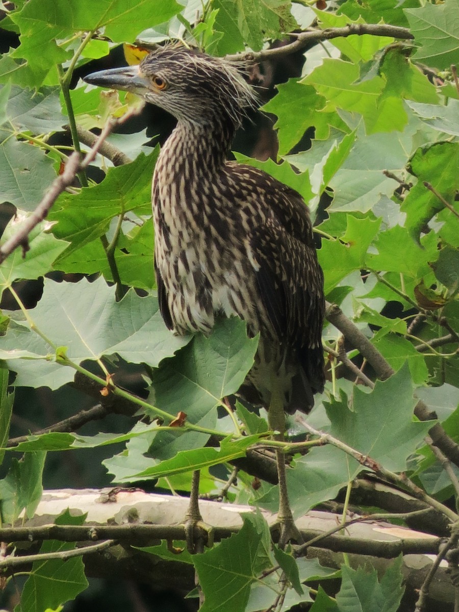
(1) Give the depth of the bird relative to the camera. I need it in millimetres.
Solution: 1177 millimetres.
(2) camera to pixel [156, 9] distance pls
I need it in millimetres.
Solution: 1003 millimetres.
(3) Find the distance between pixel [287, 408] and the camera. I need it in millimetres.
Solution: 1355 millimetres.
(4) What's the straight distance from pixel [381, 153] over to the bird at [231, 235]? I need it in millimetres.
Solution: 160 millimetres.
